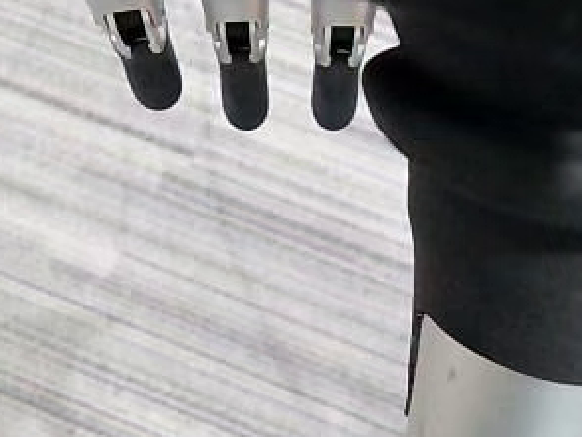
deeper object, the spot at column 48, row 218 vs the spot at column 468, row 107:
the spot at column 48, row 218
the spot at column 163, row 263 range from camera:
0.617 m
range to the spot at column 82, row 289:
0.597 m
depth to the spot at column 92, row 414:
0.544 m
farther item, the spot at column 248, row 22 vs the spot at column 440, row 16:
the spot at column 248, row 22
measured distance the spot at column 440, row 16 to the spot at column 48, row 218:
0.616 m
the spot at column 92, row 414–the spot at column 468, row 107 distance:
0.551 m
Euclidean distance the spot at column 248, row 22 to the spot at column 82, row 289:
0.494 m
